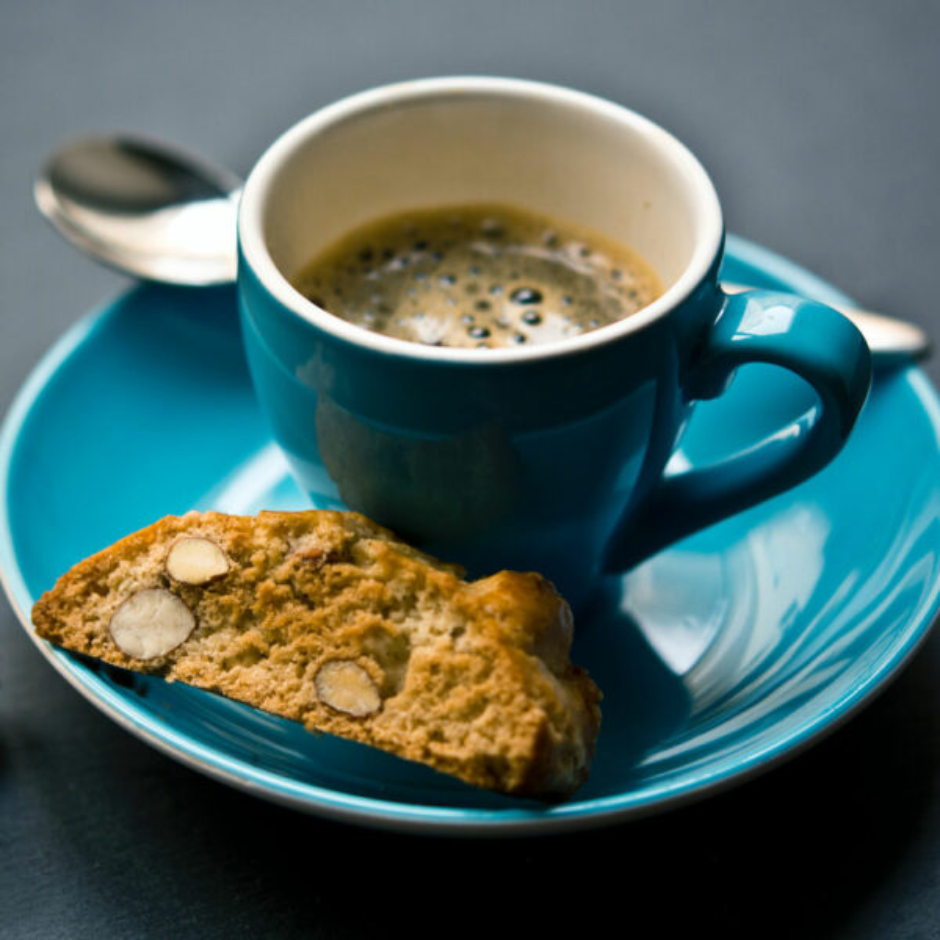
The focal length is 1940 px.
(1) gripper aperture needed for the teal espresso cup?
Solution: 6.1 cm
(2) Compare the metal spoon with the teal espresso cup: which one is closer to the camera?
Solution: The teal espresso cup
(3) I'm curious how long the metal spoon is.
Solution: 14.4 cm
